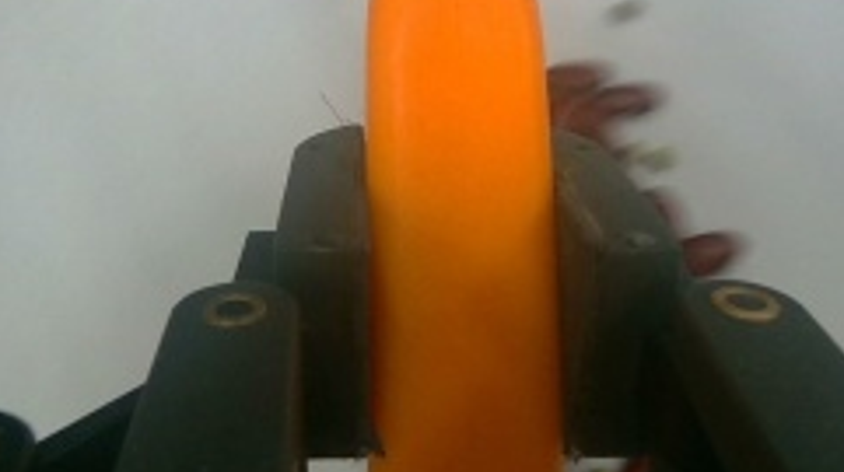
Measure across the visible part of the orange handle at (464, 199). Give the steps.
Physical size ≈ 2.1 cm
Endpoints: (369, 199), (551, 199)
Apparent size = 551 - 369 = 182 px
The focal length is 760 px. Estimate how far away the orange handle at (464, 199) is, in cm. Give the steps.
Depth = focal length · physical size / apparent size = 760 · 2.1 / 182 = 8.8 cm
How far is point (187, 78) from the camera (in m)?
0.216
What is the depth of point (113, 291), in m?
0.206
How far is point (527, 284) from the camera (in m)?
0.085
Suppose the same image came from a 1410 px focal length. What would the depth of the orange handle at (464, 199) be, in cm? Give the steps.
Depth = focal length · physical size / apparent size = 1410 · 2.1 / 182 = 16.3 cm
